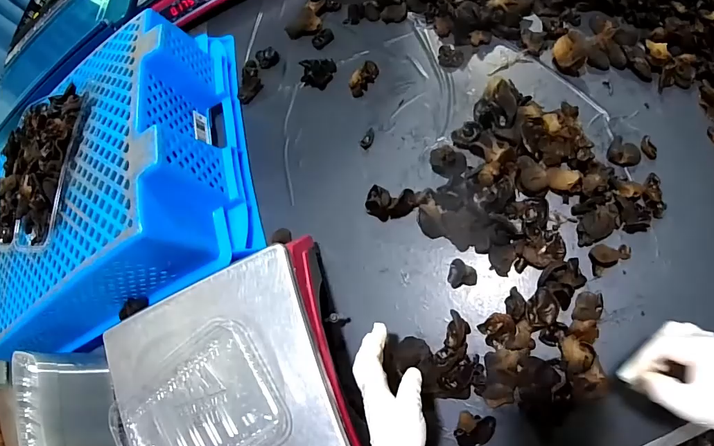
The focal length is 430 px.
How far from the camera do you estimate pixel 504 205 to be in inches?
16.24

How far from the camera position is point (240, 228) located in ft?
1.717

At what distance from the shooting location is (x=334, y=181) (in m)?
0.523

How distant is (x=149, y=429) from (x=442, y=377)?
13.28 inches

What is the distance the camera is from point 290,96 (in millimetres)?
581

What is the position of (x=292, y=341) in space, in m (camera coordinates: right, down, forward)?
(-0.061, 0.105, 0.374)

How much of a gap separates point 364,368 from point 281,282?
0.112 metres

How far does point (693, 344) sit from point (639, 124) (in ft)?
0.943

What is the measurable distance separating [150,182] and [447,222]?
0.322 metres

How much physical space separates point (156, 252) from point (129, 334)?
103mm

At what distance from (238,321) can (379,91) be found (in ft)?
1.082

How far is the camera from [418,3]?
1.780ft

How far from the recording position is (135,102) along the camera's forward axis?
1.482 feet

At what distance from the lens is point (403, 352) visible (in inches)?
16.82

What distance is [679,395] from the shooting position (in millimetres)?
224

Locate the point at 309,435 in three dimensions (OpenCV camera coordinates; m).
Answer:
(-0.050, 0.187, 0.349)

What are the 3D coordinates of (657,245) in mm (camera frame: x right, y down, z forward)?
(321, 18, 377)

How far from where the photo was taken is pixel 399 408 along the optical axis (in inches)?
13.18
